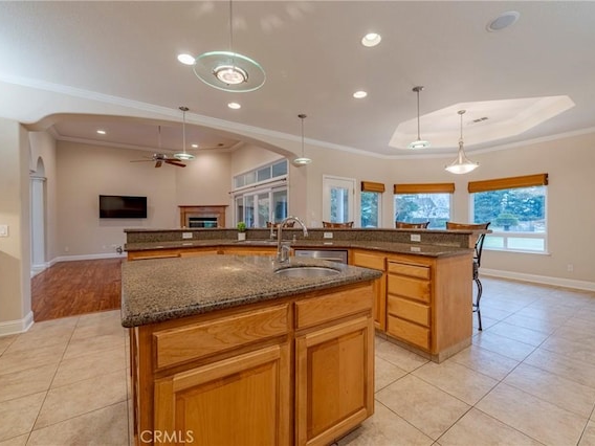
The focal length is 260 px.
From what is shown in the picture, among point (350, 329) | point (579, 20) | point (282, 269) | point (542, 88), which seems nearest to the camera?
point (350, 329)

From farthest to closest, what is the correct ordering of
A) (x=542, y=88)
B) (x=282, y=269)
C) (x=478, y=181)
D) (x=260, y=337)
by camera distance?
(x=478, y=181) → (x=542, y=88) → (x=282, y=269) → (x=260, y=337)

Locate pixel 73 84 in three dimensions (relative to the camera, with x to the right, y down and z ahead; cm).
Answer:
(-256, -159, 310)

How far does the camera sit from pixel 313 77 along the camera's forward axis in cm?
296

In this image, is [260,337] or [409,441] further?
[409,441]

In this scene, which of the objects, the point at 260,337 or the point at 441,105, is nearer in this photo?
the point at 260,337

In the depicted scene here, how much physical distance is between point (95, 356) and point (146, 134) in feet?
19.6

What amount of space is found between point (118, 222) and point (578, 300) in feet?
33.9

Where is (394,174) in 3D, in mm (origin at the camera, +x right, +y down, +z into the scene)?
(2445, -1220, 6506)

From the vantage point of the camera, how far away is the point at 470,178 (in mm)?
5761

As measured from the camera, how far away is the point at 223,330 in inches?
39.6

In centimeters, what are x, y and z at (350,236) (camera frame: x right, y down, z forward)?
(74, 18, 363)

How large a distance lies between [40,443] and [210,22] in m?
2.97

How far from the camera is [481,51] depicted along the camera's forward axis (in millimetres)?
2407

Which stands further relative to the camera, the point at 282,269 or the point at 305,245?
the point at 305,245

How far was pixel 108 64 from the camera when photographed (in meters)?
2.72

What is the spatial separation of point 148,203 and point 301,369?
28.1 feet

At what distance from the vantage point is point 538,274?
189 inches

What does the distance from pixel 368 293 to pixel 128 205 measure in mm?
8502

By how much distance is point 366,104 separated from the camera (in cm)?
364

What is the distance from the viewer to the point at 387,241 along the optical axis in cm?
329

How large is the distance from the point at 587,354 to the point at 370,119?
3.72 meters

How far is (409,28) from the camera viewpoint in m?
2.14
